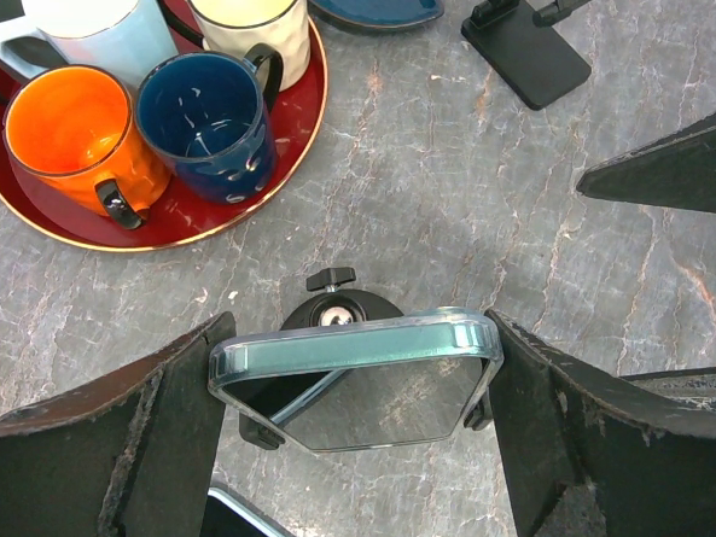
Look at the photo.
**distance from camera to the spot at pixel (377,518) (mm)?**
approx. 332mm

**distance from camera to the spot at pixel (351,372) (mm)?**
approx. 121mm

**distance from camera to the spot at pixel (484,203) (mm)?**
approx. 398mm

